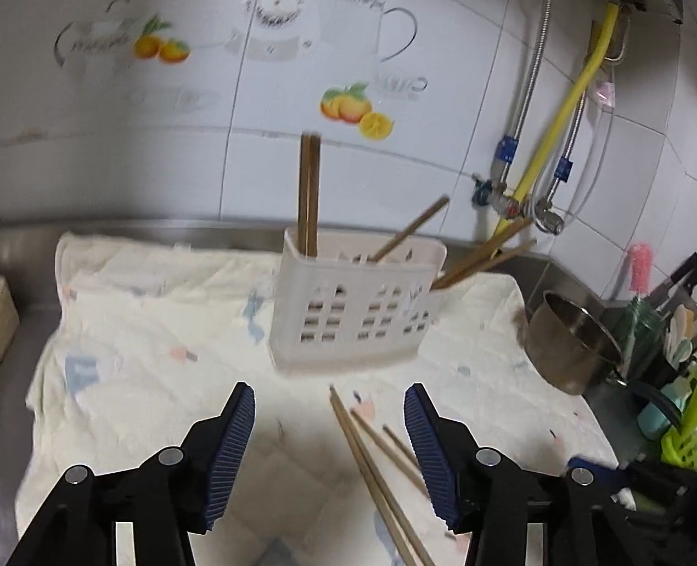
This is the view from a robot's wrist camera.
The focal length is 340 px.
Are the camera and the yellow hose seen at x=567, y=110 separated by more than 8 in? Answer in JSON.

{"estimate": true}

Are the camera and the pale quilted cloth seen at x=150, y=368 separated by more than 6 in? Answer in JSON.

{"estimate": true}

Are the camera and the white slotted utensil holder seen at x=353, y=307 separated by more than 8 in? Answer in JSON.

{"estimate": true}

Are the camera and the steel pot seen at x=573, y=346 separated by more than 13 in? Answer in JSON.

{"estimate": true}

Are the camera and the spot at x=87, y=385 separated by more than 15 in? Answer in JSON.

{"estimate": false}

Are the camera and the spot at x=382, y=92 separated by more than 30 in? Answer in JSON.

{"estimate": false}

